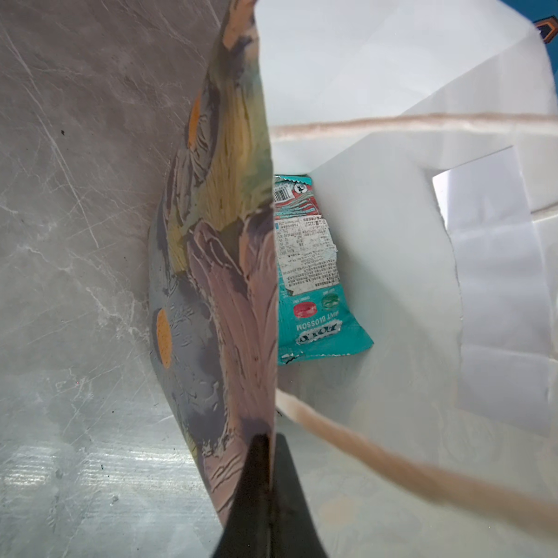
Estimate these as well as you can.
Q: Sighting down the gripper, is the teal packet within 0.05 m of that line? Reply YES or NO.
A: NO.
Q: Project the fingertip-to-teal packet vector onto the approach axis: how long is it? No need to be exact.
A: 0.14 m.
